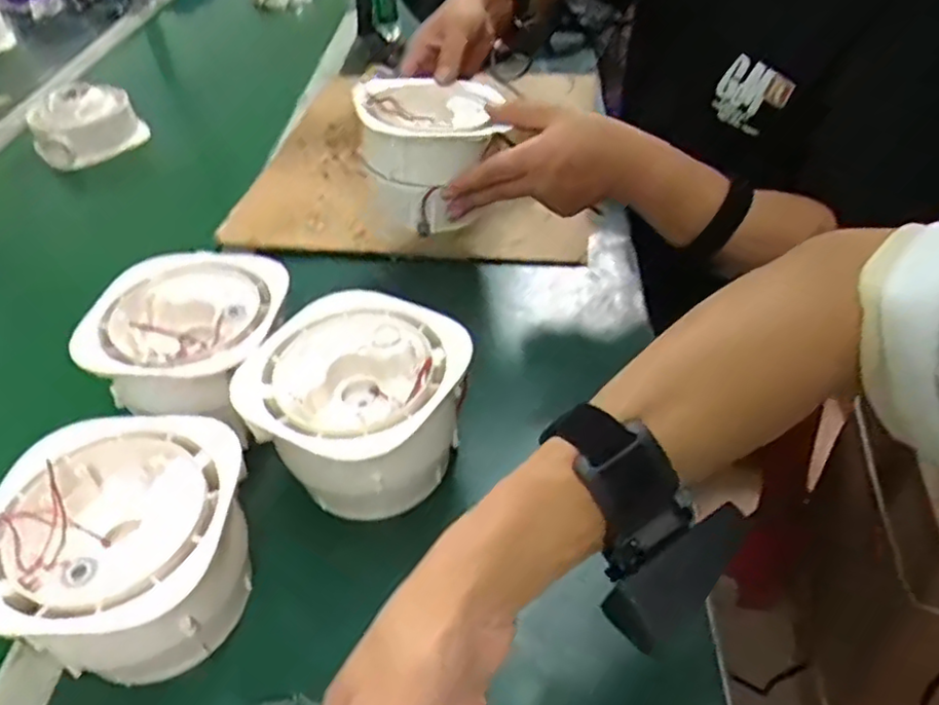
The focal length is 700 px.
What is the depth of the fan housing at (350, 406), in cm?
49.3
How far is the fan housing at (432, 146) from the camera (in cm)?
65.1
